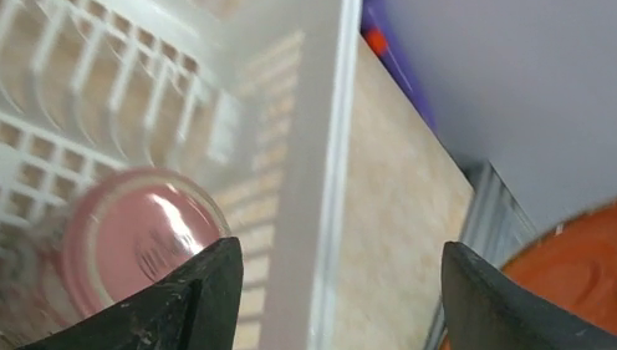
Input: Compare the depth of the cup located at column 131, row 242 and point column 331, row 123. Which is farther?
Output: Point column 331, row 123 is more distant.
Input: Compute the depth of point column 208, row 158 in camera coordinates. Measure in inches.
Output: Roughly 15.0 in from the viewpoint.
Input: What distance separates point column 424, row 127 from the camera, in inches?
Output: 27.2 in.
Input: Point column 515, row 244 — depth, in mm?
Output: Around 757 mm.
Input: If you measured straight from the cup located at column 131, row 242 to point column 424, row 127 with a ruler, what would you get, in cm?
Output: Close to 51.1 cm.
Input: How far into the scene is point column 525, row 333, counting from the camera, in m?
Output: About 0.081 m.
